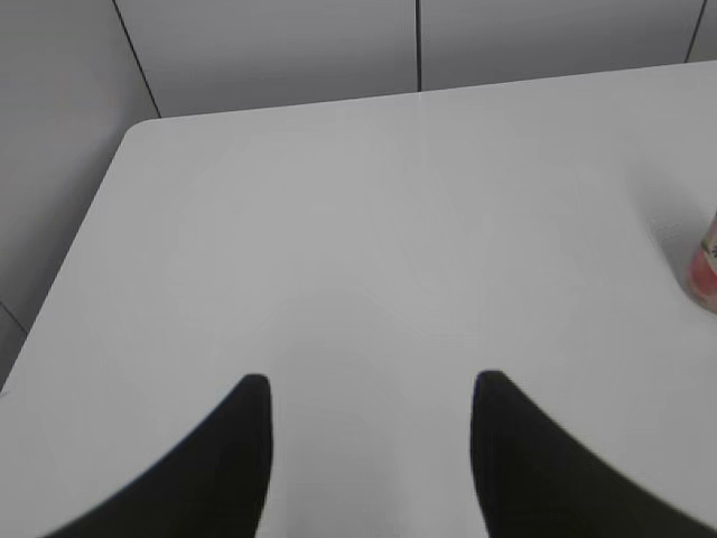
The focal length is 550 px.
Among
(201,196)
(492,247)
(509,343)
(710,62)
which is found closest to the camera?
(509,343)

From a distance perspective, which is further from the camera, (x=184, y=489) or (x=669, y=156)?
(x=669, y=156)

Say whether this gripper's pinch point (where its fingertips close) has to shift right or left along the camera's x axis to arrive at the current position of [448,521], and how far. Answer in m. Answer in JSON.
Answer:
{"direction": "right", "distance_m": 0.055}

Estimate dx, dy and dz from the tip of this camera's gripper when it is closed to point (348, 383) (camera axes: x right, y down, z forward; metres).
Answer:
(-0.010, 0.069, 0.314)

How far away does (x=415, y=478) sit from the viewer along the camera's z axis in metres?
0.377

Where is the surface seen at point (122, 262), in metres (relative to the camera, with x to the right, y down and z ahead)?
(-0.236, 0.012, 0.555)

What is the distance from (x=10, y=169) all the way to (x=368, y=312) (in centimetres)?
37.9

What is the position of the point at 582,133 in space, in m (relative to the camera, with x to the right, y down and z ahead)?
(0.260, -0.136, 0.644)

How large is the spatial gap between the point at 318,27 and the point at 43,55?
1.106 feet

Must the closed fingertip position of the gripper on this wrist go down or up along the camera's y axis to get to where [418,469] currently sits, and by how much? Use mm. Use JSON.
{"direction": "down", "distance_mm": 115}

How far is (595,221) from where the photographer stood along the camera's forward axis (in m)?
0.539

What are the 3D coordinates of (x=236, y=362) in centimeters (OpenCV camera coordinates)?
(-10.1, 9.3, 45.7)

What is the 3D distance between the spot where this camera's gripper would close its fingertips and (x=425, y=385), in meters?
0.319

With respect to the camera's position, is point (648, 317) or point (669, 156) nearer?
point (648, 317)

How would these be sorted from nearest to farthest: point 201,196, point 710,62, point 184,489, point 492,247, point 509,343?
1. point 184,489
2. point 509,343
3. point 492,247
4. point 201,196
5. point 710,62

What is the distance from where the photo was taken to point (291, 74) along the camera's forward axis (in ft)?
2.604

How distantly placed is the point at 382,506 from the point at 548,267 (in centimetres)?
25.8

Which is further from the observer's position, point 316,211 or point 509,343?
point 316,211

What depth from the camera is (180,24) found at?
74.3 cm

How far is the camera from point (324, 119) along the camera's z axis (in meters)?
0.716

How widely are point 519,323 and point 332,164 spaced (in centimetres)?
29.5

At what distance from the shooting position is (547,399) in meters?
0.410

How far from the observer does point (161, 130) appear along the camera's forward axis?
0.730m

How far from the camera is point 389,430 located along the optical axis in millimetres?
403

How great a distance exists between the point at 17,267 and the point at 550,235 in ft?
1.719

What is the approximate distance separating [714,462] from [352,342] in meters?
0.266

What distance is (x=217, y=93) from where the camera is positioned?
81.0cm
